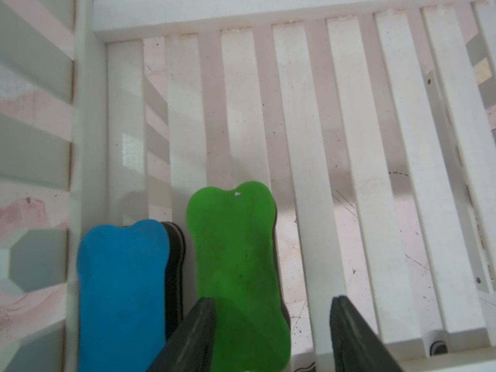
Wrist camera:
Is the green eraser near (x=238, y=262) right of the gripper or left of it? left
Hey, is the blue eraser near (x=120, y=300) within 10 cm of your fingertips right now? yes
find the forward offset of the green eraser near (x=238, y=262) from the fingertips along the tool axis 1.1 cm
